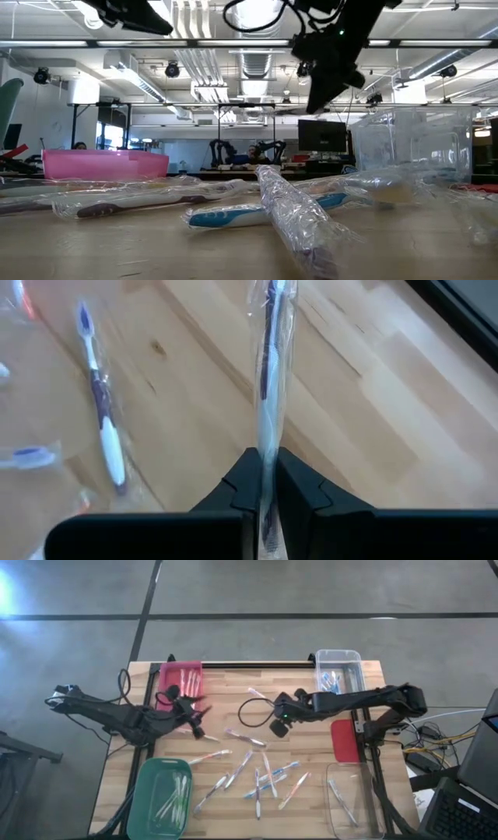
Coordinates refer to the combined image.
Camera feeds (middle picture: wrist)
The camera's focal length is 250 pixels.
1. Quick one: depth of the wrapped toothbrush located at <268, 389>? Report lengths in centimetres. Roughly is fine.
11 cm
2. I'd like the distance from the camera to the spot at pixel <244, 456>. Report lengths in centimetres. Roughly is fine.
10 cm
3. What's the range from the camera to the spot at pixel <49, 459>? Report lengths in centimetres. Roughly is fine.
22 cm
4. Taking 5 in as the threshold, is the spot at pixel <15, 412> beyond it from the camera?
yes
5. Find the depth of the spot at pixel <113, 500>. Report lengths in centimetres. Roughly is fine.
22 cm
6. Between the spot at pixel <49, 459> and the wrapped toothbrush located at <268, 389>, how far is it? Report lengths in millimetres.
217 mm
